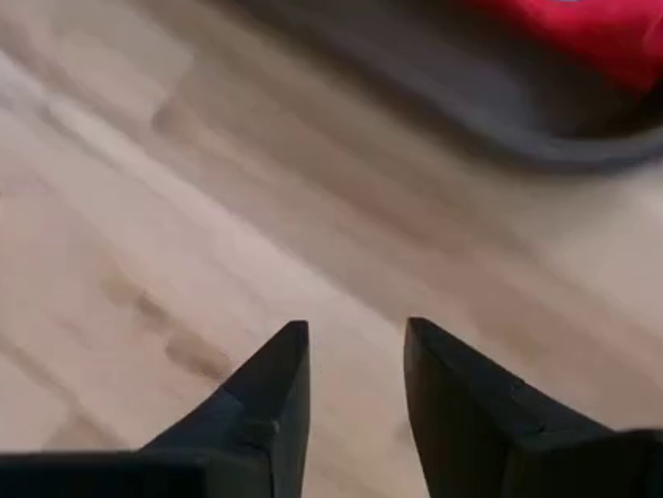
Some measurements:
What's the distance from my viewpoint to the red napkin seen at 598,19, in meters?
0.184

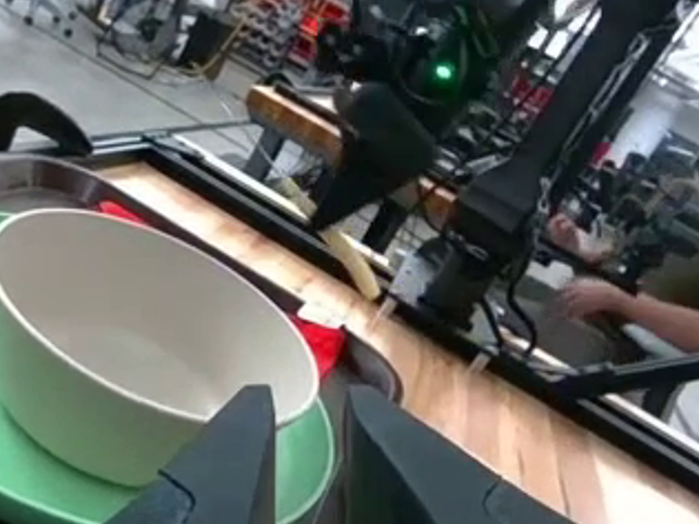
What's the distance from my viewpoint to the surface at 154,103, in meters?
4.837

